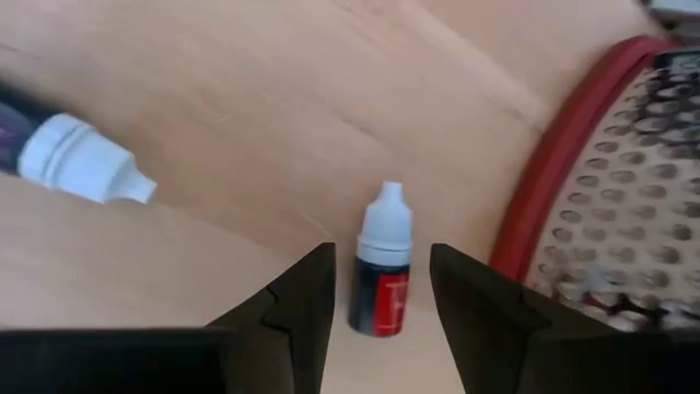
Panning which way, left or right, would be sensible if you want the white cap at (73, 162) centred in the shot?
Left.
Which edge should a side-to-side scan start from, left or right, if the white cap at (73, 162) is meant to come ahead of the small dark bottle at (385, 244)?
Left.
